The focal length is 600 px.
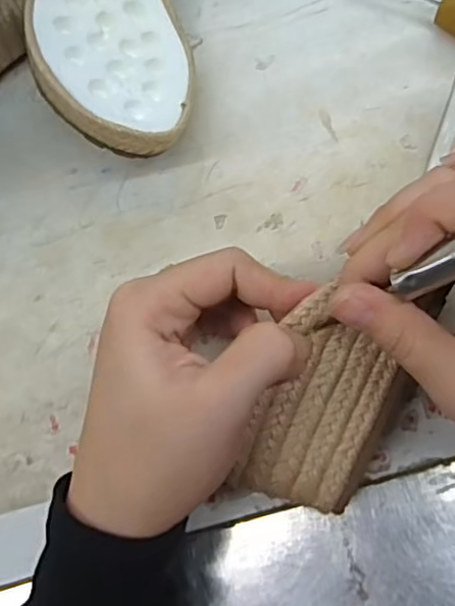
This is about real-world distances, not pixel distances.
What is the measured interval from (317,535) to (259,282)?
12.9cm

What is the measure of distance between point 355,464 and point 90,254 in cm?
17.2

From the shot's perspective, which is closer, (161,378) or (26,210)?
(161,378)

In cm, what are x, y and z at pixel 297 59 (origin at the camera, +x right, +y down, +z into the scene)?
(4.0, -14.3, 33.6)

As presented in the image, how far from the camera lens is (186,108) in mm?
309

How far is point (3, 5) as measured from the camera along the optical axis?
1.118 feet

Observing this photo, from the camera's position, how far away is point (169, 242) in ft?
1.05

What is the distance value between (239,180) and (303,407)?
0.14 meters

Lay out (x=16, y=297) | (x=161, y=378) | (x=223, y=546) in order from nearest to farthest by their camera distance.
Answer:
1. (x=161, y=378)
2. (x=223, y=546)
3. (x=16, y=297)

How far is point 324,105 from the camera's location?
1.066 feet

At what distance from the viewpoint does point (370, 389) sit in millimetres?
240

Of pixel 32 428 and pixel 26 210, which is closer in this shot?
pixel 32 428

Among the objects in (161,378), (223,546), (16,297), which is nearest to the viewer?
(161,378)

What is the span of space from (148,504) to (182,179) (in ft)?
0.58

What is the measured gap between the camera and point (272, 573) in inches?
11.48

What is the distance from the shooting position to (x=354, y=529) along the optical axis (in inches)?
11.36

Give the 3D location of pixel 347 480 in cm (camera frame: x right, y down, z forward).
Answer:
(4.7, 6.6, 24.1)

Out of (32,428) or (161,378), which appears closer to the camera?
(161,378)

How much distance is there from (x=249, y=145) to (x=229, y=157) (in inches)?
0.52

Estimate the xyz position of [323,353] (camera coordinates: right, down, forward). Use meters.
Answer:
(0.038, 0.019, 0.239)

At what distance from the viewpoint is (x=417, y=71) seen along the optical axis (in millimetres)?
318

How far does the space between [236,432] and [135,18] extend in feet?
0.79

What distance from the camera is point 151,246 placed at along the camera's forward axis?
32.1 centimetres
